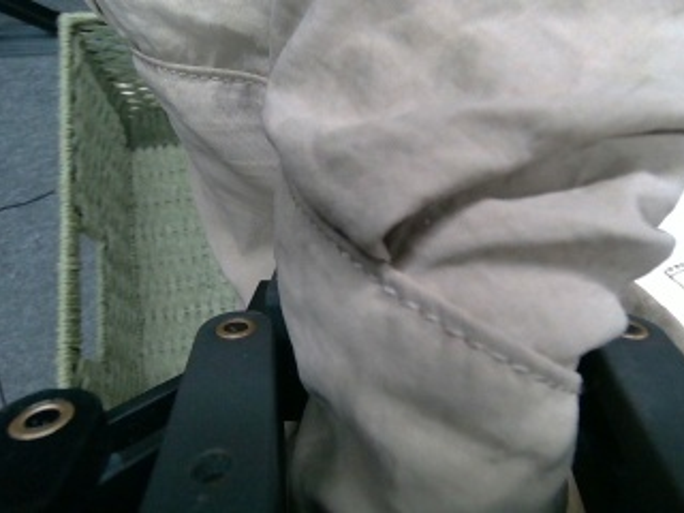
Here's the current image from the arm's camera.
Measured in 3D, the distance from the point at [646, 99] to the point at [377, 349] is 4.7 centimeters.
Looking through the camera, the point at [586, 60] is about 5.5 centimeters away.
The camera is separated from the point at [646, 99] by 5.4 centimeters.
